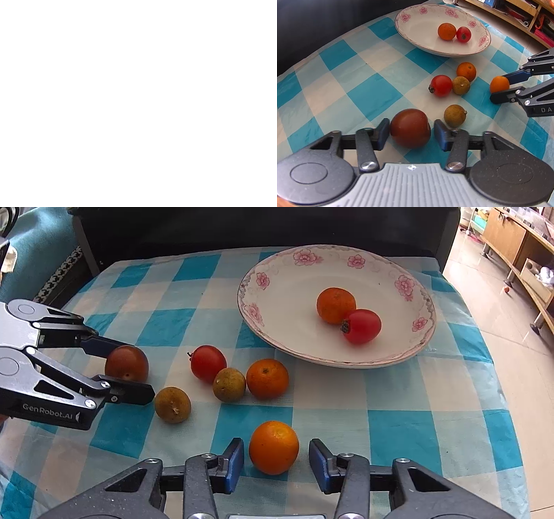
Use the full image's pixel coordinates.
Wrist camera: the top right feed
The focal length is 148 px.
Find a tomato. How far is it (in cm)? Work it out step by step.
Position in the image: (441, 85)
Edges: (436, 96), (446, 75)
Span in the image = √((446 - 436)² + (96 - 75)²) = 23 px
True span ≈ 2.9 cm
Depth = focal length · true span / span in the image = 148 · 2.9 / 23 = 18.7 cm
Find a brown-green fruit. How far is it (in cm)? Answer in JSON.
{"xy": [454, 115], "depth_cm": 15.9}
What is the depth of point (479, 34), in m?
0.262
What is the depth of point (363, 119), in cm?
16.8
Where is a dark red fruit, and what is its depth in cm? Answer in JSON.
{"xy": [410, 127], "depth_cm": 12.7}
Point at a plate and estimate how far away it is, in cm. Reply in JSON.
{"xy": [408, 29], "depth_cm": 26.2}
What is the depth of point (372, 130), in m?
0.107
